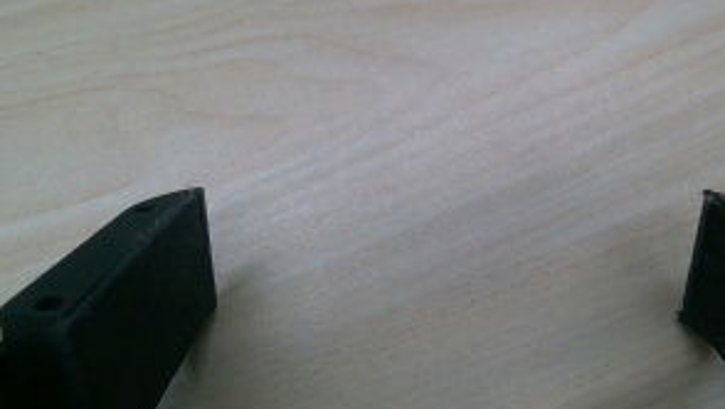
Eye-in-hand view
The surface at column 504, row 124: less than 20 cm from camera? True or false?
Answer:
true
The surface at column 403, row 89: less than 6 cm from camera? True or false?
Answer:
false
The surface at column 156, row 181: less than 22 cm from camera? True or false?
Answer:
true
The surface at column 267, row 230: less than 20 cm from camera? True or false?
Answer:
true
